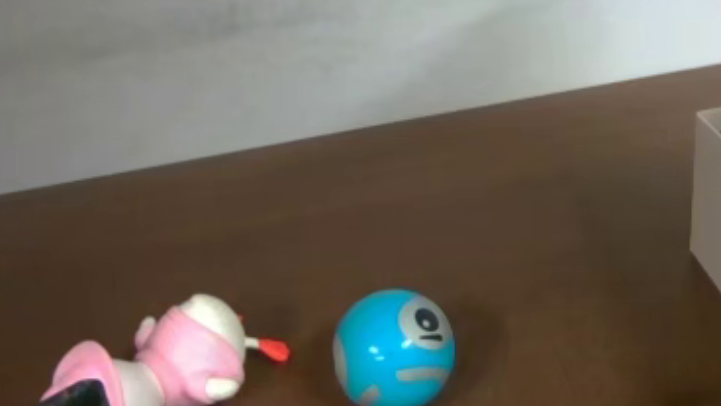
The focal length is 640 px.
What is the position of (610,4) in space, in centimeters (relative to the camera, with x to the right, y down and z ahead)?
(23.2, -18.4, 56.4)

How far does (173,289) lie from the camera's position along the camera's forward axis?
0.467 metres

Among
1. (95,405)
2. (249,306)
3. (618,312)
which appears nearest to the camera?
(95,405)

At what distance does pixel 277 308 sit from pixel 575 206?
214 millimetres

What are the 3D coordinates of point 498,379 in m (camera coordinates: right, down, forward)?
(0.071, 0.090, 0.322)

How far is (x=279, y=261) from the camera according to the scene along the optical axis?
46.5 centimetres

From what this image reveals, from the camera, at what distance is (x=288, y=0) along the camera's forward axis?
0.578m

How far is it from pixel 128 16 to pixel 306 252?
0.294m

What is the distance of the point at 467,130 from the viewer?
1.905 ft

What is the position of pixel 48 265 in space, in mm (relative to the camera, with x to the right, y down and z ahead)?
(-248, 50, 538)

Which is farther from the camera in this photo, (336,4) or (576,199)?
(336,4)

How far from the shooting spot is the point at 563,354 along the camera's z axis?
327 millimetres

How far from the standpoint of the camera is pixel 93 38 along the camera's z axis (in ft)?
1.985

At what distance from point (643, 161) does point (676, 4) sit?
198 millimetres

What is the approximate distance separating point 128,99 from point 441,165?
1.034 ft

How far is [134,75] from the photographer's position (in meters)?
0.622

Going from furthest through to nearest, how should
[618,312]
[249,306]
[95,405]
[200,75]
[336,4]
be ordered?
[200,75] → [336,4] → [249,306] → [618,312] → [95,405]

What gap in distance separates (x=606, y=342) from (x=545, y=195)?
0.154m

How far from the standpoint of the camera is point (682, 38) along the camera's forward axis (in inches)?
22.65

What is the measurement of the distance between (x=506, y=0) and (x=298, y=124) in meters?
0.232

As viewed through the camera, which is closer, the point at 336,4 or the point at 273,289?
the point at 273,289

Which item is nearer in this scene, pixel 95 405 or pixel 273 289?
pixel 95 405

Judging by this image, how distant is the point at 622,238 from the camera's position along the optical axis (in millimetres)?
394
